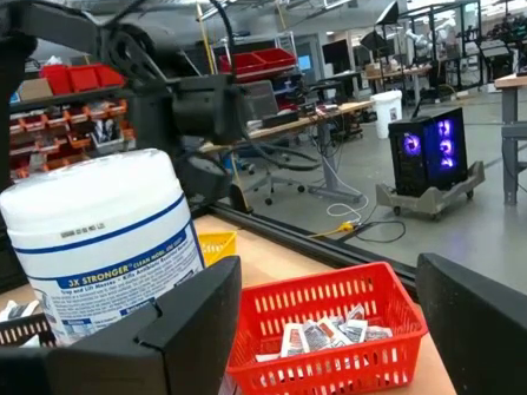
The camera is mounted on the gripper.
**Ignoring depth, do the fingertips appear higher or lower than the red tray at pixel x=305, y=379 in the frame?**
The fingertips are higher in the frame.

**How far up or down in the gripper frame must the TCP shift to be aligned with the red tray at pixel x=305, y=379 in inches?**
Looks like 6.6 inches down.

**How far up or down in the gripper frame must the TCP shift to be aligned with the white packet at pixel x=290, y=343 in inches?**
Looks like 6.9 inches down.

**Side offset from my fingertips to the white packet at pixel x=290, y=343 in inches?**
It's 0.4 inches left.

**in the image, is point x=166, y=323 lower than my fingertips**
Yes.

